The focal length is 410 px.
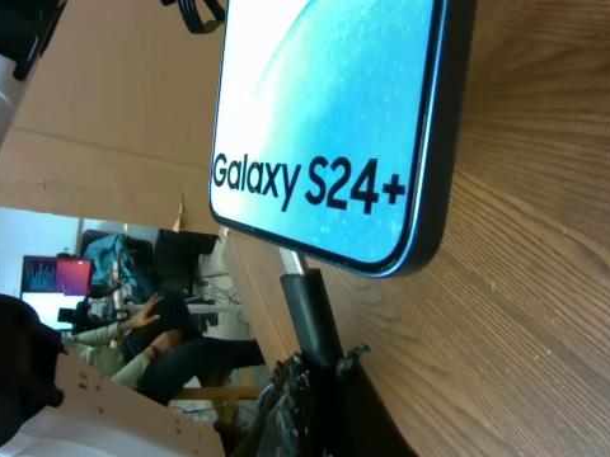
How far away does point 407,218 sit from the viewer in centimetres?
6.0

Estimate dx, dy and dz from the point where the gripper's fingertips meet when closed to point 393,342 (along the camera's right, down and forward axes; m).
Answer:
(0.086, 0.086, 0.335)

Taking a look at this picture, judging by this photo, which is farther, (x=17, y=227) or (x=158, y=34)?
(x=17, y=227)

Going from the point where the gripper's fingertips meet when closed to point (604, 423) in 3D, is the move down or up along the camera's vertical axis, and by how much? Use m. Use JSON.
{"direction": "down", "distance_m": 0.090}

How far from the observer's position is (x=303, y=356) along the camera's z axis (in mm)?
90

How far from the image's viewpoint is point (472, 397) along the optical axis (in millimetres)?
336

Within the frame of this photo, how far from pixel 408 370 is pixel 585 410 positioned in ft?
0.558

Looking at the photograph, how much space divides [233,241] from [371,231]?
2.849 ft

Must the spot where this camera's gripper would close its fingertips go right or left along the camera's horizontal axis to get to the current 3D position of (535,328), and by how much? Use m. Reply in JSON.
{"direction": "right", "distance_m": 0.165}

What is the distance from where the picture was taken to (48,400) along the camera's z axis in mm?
285

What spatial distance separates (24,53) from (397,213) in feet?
0.697

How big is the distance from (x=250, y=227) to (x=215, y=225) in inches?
34.30

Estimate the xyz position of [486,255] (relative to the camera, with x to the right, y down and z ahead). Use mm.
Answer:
(155, 23, 341)

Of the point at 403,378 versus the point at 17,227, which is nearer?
the point at 403,378

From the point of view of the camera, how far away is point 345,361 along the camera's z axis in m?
0.084

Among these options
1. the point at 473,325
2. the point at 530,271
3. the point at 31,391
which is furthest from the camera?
the point at 473,325

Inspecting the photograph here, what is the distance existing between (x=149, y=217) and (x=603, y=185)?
0.788m

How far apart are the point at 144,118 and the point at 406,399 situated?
65.0cm

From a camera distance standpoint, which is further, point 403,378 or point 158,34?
point 158,34

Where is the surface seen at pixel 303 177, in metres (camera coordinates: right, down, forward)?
(0.000, -0.010, 0.080)

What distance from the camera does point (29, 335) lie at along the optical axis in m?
0.300

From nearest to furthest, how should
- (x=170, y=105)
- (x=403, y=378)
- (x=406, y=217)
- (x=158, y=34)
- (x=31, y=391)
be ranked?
(x=406, y=217) → (x=31, y=391) → (x=403, y=378) → (x=158, y=34) → (x=170, y=105)

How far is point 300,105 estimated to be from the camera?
0.268 feet

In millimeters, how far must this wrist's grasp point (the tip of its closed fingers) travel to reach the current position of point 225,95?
76

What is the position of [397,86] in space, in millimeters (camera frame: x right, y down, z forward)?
(14, -22, 62)

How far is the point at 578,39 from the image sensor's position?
11.42 inches

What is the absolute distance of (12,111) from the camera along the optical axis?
21.1 cm
